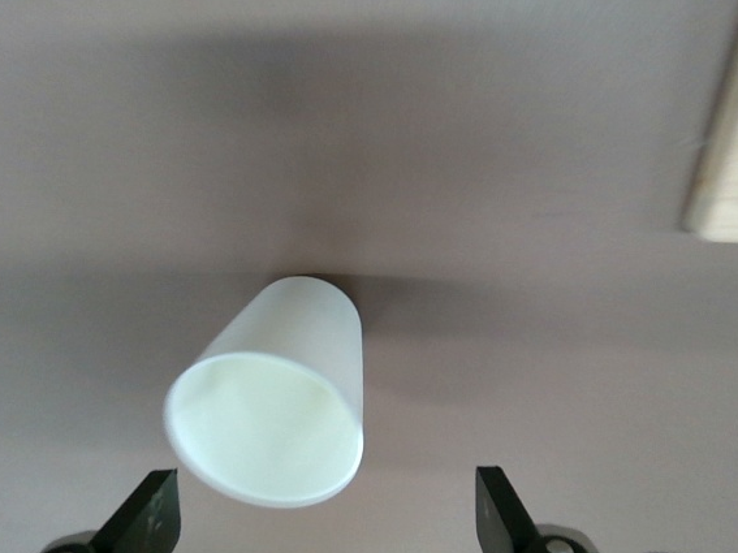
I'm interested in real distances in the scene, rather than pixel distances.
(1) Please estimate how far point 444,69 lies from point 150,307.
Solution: roughly 0.184 m
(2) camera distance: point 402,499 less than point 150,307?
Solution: nope
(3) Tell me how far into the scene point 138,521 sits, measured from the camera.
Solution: roughly 0.119 m
